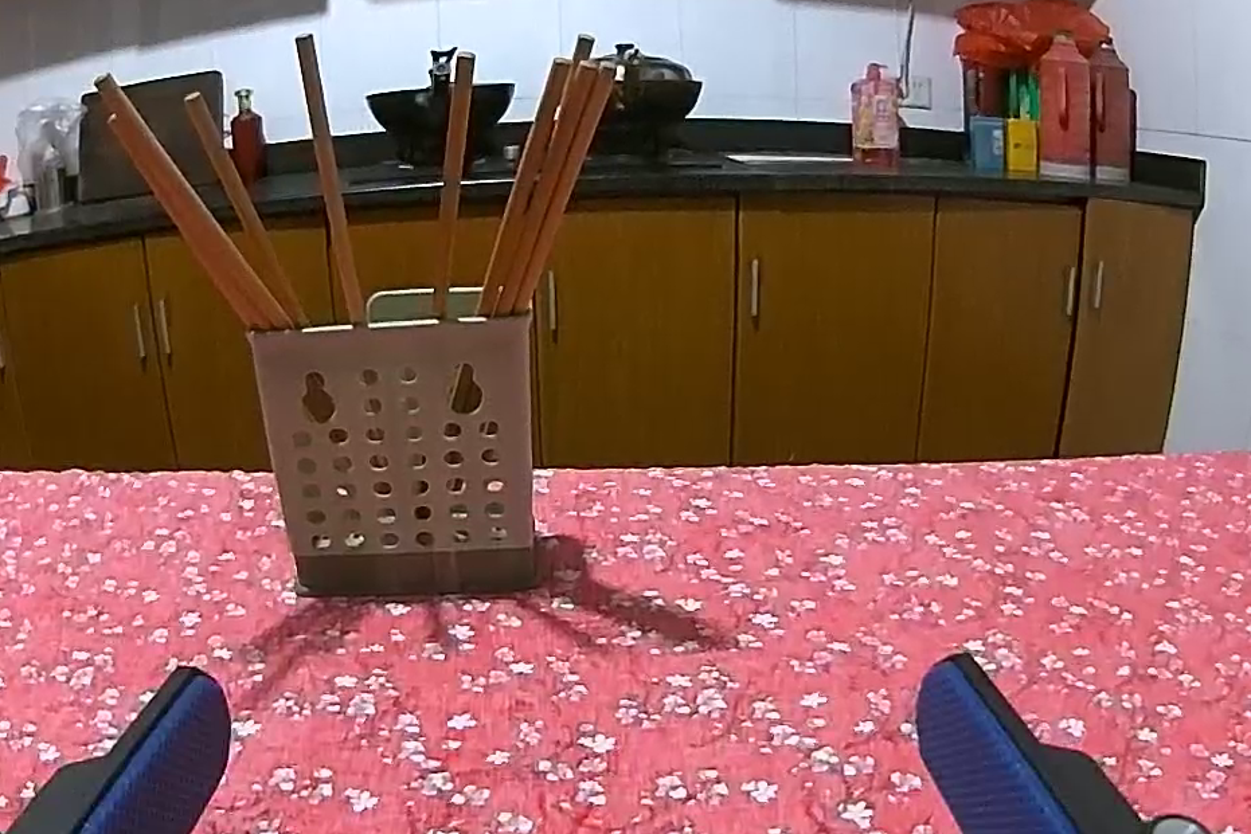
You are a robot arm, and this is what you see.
What does the perforated utensil holder measure across? (Unit: cm) Digits only.
=> 12.9
Now find how far the chopstick at pixel 274,282 is from the perforated utensil holder at pixel 401,422. (Unit: cm) Digits only.
=> 8.8
depth of the chopstick at pixel 274,282
(Unit: cm) Digits only.
=> 35.4
